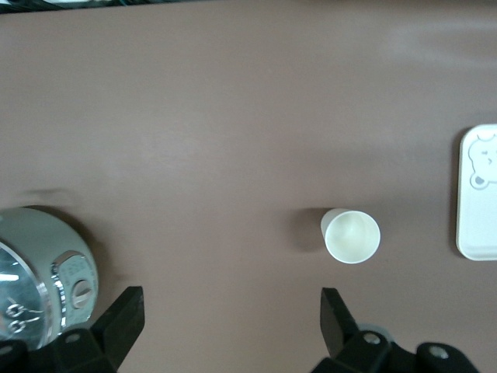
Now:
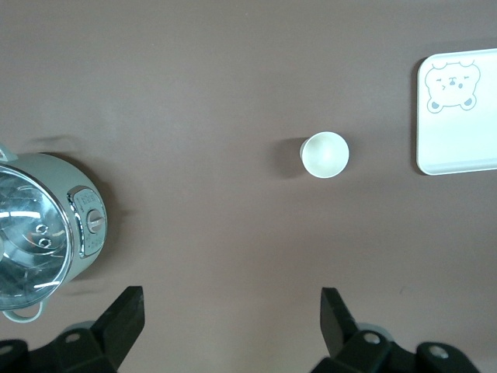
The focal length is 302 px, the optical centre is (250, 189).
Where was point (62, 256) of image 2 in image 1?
[39, 334]
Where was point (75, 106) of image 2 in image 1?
[76, 157]
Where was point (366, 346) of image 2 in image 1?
on the gripper
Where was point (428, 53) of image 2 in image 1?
[473, 122]
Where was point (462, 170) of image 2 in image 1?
out of view
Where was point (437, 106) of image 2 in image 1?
[482, 181]
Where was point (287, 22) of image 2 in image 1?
[315, 82]
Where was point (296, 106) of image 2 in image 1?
[319, 173]
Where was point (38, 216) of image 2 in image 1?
[18, 283]
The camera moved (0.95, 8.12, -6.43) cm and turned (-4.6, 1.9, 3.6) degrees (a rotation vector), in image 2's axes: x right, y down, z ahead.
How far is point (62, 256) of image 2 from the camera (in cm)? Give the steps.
Match in image 1: (39, 334)
Lens distortion: small
With the camera's turn undone = (39, 334) rotated by (4.6, -1.9, -3.6) degrees = (41, 321)
Parallax in y = 321 − 256 = 65 px
Pixels from centre = 321 − 189 = 132 px
Depth = (focal length × move down − pixels from centre × move ahead) / parallax = (302 × 8.12 − 132 × (-6.43)) / 65 = (2452.24 − (-848.76)) / 65 = 3301 / 65 = 50.8 cm
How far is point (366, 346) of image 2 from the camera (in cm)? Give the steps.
Match in image 1: it moves with the camera, so can't triangulate
Depth ≈ 10.2 cm
